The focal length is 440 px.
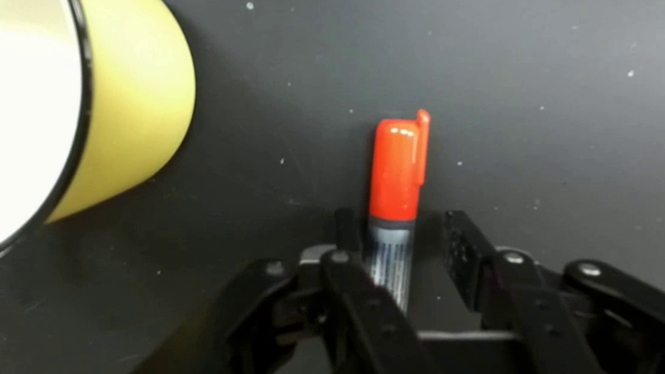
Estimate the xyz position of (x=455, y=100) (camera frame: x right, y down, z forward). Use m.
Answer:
(0.048, -0.034, 0.172)

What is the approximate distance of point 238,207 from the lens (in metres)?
0.181

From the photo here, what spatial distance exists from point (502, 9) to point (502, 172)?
2.42 inches

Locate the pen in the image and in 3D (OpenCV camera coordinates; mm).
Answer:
[397,169], at (24, -6, 159)

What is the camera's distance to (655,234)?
0.590ft

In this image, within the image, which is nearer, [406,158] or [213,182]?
[406,158]

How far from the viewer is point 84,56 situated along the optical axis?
0.284 feet

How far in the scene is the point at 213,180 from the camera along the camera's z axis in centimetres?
17.9

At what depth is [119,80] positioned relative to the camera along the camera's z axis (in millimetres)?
102

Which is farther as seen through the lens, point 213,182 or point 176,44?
point 213,182

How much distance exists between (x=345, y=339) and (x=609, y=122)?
0.140 metres

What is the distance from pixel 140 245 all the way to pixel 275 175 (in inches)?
2.60

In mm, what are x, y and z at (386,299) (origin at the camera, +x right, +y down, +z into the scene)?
(12, 26, 99)

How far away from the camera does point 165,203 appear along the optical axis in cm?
18.2

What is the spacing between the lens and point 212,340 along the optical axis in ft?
0.298

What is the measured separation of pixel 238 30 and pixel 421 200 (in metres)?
0.098

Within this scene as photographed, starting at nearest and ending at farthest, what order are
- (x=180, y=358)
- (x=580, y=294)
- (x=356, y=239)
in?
(x=180, y=358) < (x=580, y=294) < (x=356, y=239)

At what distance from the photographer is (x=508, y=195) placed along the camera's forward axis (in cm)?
17.8
